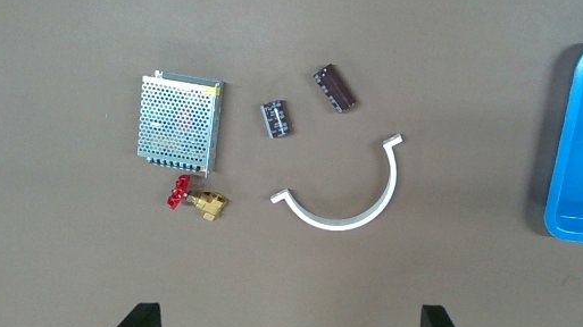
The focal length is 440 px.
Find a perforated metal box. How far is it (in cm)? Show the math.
Location: (180, 103)
Opposite edges: (173, 167), (183, 75)
Size in pixels = √((183 − 173)² + (167 − 75)²) = 93 px
Physical size ≈ 12.7 cm
Depth = focal length × physical size ÷ size in pixels = 440 × 12.7 ÷ 93 = 60.1 cm
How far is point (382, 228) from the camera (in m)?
0.639
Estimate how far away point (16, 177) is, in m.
0.655
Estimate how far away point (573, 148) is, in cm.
59.4
